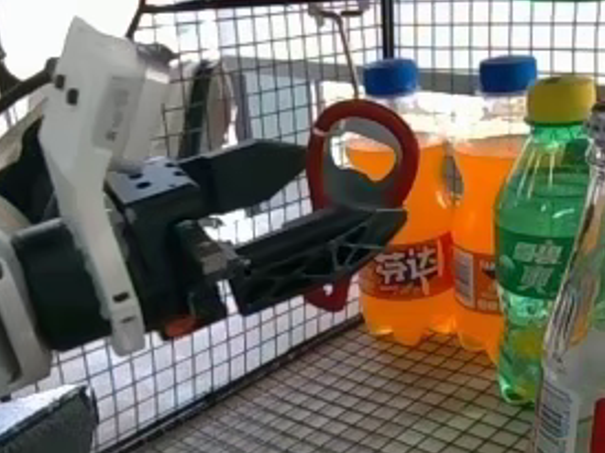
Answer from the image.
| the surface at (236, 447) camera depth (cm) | 40.8 |
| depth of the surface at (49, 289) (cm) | 28.9 |
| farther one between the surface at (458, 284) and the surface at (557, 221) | surface at (458, 284) |
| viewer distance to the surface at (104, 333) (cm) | 30.0 |
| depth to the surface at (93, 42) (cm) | 27.1 |
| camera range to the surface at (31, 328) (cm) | 28.9 |
